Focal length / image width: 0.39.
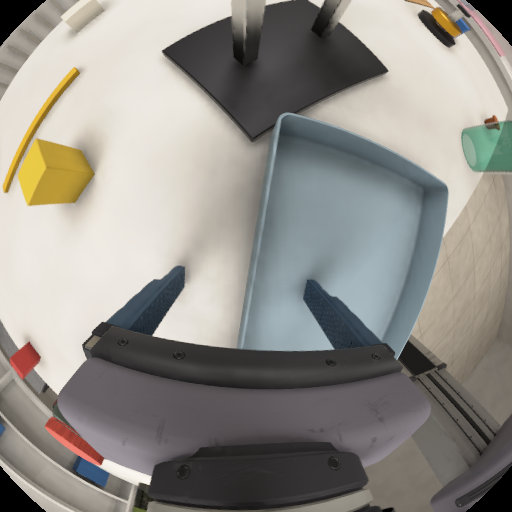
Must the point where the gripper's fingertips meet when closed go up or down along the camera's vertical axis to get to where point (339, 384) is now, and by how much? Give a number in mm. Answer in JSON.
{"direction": "down", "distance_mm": 17}

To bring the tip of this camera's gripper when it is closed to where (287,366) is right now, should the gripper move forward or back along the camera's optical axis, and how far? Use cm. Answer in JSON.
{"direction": "back", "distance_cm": 14.1}

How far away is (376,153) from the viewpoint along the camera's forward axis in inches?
6.11

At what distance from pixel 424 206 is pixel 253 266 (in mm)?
242

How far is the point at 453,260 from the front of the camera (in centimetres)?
111.4

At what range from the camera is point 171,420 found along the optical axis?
0.117 feet

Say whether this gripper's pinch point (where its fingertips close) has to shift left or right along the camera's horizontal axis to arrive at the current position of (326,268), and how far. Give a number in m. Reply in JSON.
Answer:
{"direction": "right", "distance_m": 0.089}

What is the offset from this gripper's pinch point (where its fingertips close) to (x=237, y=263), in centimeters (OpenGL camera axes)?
(-0.8, 2.1, 0.0)

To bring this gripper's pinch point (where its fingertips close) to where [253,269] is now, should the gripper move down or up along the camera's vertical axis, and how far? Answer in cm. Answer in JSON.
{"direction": "up", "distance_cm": 1.9}

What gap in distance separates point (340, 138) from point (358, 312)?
0.21 meters

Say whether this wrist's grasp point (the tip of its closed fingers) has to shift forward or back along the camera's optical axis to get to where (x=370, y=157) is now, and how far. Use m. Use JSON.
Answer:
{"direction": "back", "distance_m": 0.035}

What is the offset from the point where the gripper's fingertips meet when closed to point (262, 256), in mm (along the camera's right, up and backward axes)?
(17, 29, 3)

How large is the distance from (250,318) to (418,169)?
0.25m

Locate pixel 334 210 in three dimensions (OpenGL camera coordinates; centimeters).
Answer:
(8.3, 4.8, -19.6)

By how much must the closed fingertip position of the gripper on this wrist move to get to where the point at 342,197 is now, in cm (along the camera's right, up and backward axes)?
(10.3, 9.2, 1.2)

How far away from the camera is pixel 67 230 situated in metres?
0.18

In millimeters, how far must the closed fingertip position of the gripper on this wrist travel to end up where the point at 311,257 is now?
75

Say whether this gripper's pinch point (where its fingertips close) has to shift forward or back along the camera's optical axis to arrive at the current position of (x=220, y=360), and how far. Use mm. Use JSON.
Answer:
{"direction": "back", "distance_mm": 141}

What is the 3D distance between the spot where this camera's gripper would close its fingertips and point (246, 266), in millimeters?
18

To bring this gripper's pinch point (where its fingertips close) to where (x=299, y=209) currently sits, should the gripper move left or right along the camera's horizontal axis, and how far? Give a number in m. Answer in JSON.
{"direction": "right", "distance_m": 0.055}
